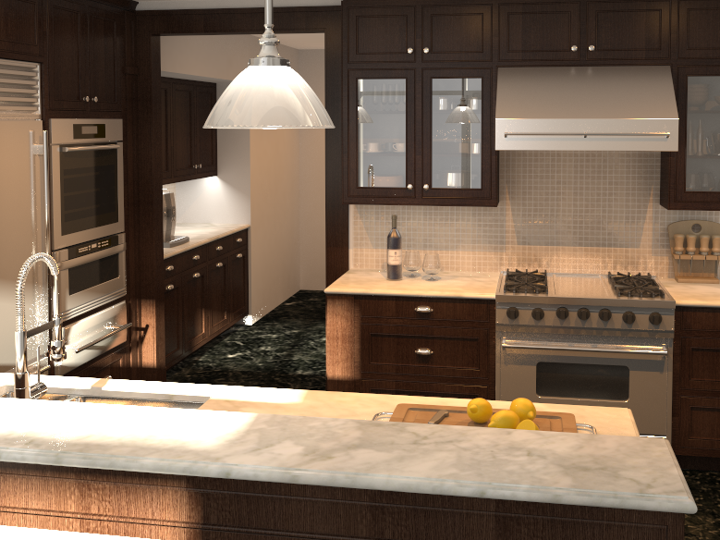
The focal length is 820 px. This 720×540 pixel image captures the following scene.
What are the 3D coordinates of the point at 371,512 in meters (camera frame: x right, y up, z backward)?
(0.03, -0.50, -1.80)

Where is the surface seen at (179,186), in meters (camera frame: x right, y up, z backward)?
(-1.63, 0.76, -7.42)

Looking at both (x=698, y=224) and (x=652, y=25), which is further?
(x=698, y=224)

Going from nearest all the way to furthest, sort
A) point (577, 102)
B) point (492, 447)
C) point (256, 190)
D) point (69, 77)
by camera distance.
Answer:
point (492, 447) → point (577, 102) → point (69, 77) → point (256, 190)

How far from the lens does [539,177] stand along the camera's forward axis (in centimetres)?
481

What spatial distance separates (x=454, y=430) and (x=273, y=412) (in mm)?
836

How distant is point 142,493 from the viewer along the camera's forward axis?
6.24 feet

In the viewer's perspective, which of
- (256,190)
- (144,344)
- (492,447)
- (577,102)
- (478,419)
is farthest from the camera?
(256,190)

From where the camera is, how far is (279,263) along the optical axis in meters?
8.23

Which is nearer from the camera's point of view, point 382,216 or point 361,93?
point 361,93

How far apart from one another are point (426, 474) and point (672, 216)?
3.45 metres

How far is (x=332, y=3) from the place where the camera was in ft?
16.0

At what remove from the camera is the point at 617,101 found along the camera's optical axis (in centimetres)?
416

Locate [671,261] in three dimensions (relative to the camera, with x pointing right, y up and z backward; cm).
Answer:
(182, 5, -473)

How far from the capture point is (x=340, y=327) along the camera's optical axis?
4.59 metres

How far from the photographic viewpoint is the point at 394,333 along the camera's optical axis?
14.9 ft

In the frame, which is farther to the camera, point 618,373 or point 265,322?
point 265,322

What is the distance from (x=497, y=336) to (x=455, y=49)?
1.61 metres

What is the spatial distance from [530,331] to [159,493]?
110 inches

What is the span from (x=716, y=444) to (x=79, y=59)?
13.2 ft

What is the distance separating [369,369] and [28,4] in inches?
103

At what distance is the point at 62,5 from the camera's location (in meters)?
4.36

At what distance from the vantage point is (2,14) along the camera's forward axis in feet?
12.8
